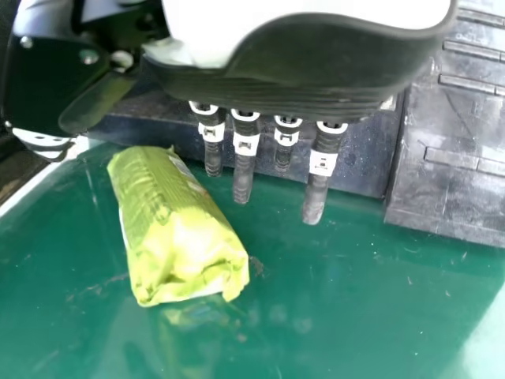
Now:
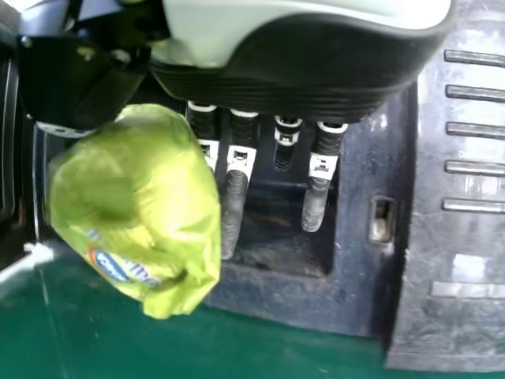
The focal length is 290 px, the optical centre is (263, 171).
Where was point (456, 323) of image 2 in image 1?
[448, 188]
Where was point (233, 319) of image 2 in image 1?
[256, 180]
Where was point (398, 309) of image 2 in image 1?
[396, 168]
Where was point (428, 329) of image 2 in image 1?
[422, 190]
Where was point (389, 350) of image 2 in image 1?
[388, 206]
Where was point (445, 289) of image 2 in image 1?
[439, 156]
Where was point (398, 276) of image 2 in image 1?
[398, 140]
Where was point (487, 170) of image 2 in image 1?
[480, 54]
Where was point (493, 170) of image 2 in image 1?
[486, 55]
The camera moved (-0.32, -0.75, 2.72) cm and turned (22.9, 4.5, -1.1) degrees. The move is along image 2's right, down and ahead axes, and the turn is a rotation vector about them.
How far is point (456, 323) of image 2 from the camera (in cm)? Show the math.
Same point in image 1: (448, 188)
Lens distortion: too large to triangulate
Depth by eye ≈ 12.0 cm
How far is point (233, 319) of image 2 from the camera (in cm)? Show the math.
Same point in image 1: (256, 180)
Lens distortion: too large to triangulate
Depth by eye ≈ 19.9 cm
